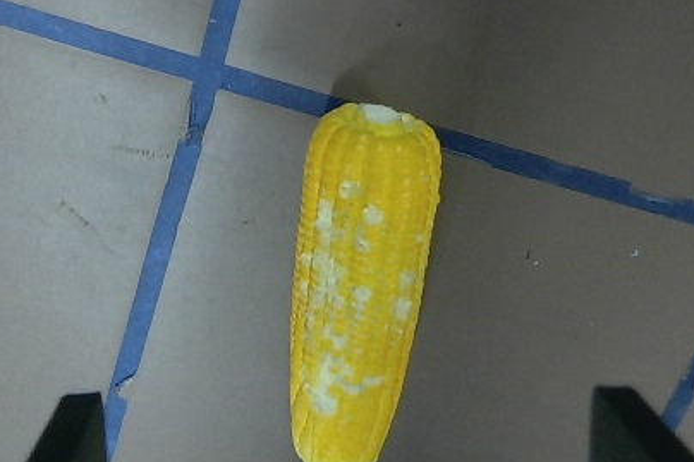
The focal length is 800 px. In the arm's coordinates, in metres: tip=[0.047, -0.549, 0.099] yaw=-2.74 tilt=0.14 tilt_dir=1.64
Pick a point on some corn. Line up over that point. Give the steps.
Corn: pixel (371, 162)
Spot straight below the gripper: (333, 220)
Gap right in the picture ≈ 0.012 m
Gap up in the picture ≈ 0.020 m
Picture right, in the arm's axes = (cos(yaw), sin(yaw)) = (cos(-2.74), sin(-2.74)) = (-0.920, -0.391)
Picture up, in the arm's axes = (-sin(yaw), cos(yaw)) = (0.391, -0.920)
Move = gap right * picture right + gap up * picture up = 0.012 * (-0.920, -0.391) + 0.020 * (0.391, -0.920) = (-0.003, -0.023) m
New position = tip + move = (0.047, -0.549) + (-0.003, -0.023) = (0.044, -0.572) m
Distance to move = sqrt((-0.003)^2 + (-0.023)^2) = 0.023 m
Lined up before moving (within 0.02 m)? 0.023 >= 0.02, so no
